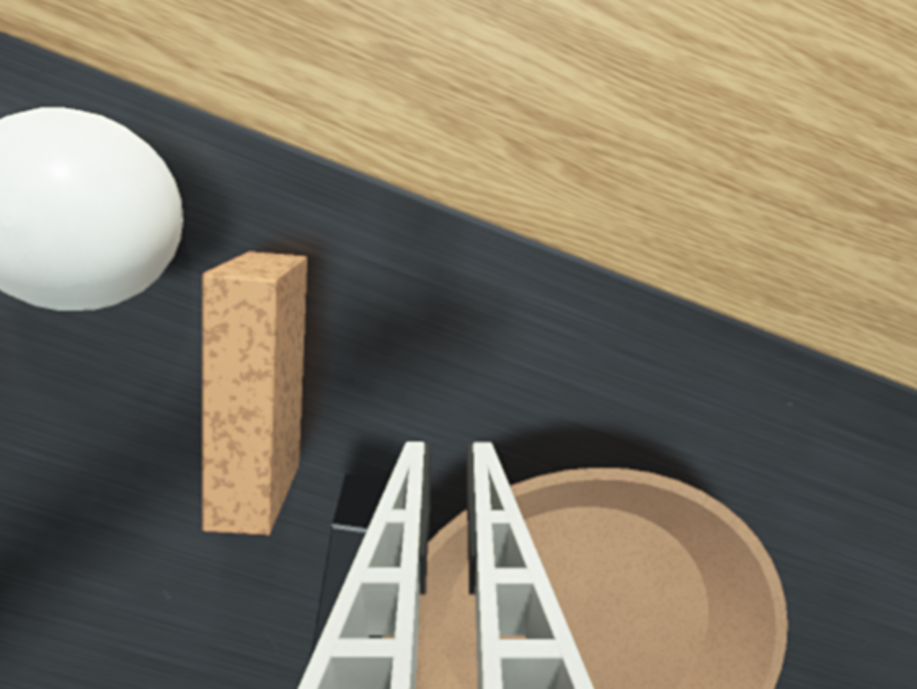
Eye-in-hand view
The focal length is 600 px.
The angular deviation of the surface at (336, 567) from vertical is 89 degrees.
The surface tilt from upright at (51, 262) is 65 degrees.
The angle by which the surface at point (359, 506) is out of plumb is 0 degrees.
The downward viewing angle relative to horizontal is 73 degrees.
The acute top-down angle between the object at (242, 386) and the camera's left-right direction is 85 degrees.
